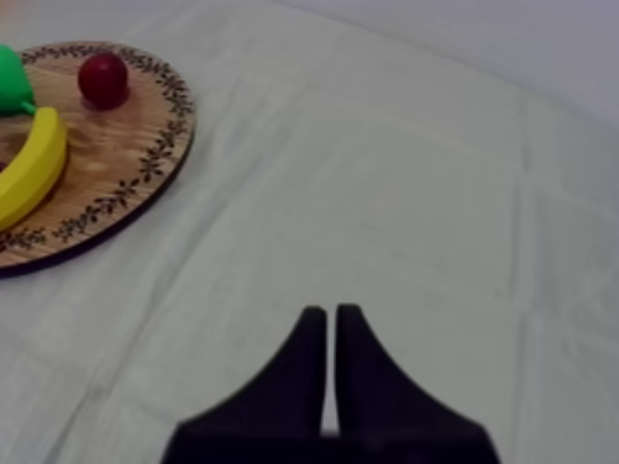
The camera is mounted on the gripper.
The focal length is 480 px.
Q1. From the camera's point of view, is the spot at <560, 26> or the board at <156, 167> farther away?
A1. the spot at <560, 26>

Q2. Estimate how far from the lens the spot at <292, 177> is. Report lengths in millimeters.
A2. around 392 millimeters

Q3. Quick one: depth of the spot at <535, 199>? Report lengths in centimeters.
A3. around 42.1 centimeters

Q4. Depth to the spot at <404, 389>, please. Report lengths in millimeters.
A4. around 74 millimeters

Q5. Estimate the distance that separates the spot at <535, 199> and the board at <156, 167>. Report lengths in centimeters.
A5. around 34.1 centimeters

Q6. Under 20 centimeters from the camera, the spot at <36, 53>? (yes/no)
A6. no

